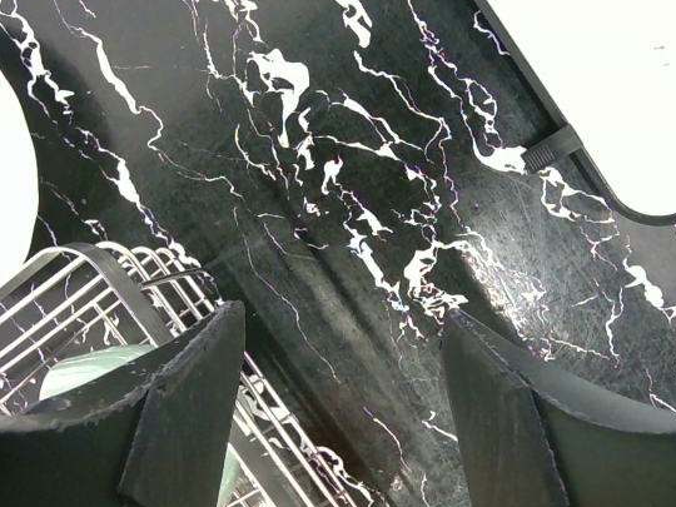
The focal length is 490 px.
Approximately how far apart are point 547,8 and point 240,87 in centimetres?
17.3

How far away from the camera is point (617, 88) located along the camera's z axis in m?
0.222

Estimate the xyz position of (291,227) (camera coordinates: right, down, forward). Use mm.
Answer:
(-29, -16, 307)

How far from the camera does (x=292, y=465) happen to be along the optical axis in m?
0.338

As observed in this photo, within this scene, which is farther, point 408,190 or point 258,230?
point 258,230

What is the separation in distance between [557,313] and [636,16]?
0.160 m

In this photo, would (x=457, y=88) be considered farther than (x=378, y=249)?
No

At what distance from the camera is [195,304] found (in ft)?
1.057

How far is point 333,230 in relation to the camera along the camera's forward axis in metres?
0.303

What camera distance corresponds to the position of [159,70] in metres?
0.304

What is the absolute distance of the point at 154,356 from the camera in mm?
104

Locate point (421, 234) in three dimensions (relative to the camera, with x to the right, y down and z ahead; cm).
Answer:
(5.0, -1.1, 29.4)

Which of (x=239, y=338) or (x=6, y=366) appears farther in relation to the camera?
(x=6, y=366)

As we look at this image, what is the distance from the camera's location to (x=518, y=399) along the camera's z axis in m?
0.083

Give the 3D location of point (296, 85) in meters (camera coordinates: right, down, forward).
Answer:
(-0.025, -0.100, 0.291)

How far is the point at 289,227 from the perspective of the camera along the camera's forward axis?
308 mm

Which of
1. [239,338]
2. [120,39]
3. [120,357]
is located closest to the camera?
[239,338]

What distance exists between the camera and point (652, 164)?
0.747 ft

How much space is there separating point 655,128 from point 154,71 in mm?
278

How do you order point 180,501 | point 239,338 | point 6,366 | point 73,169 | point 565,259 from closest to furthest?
point 180,501, point 239,338, point 565,259, point 73,169, point 6,366

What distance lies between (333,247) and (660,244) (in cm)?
18.8

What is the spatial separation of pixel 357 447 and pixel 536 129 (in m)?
0.229

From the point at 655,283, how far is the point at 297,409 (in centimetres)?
23.3
